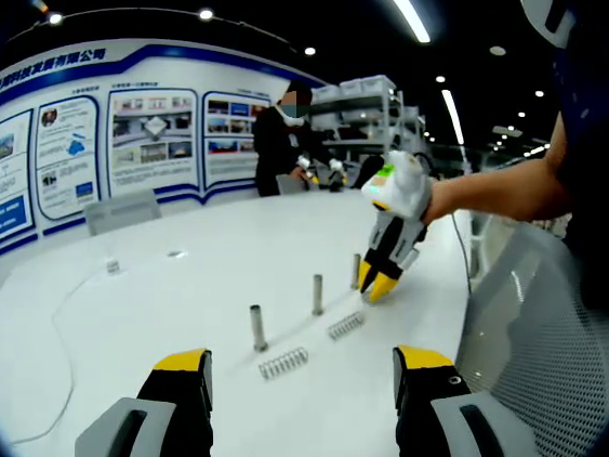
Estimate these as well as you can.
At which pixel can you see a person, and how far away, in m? (276, 145), 1.43 m
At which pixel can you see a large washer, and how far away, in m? No large washer visible
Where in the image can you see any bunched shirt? Bunched shirt not found
